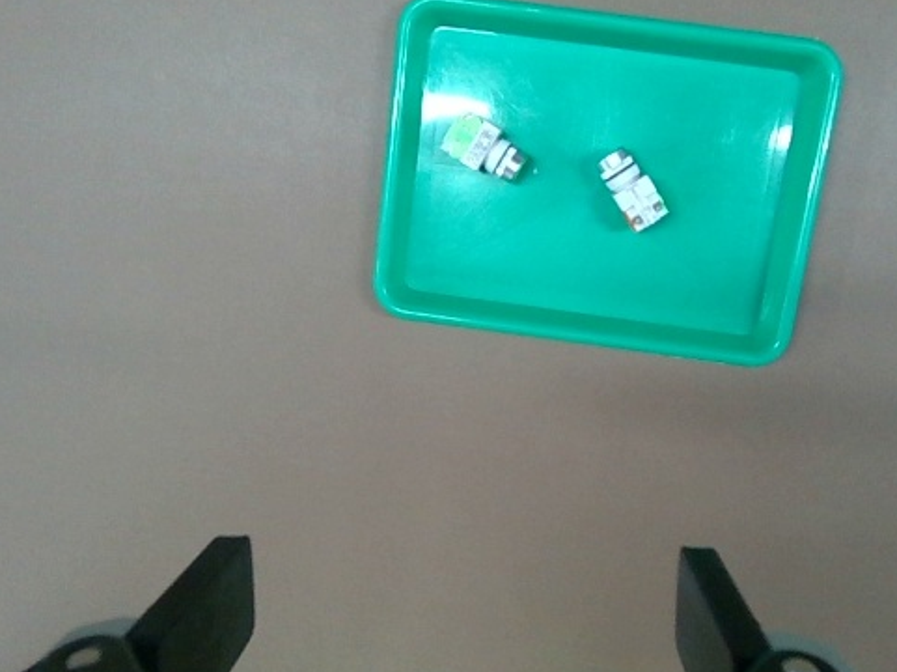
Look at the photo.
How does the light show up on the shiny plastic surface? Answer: As bright white glare spots
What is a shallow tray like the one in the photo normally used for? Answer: It is normally used for holding or carrying small items together.
Move the jaws to point at the green tray at (599,340): how far each way (centimetres)? Answer: 8.1 to the right, 0.4 up
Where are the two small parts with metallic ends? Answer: In the green tray
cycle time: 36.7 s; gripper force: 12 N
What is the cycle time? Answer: The cycle time is 36.7 s.
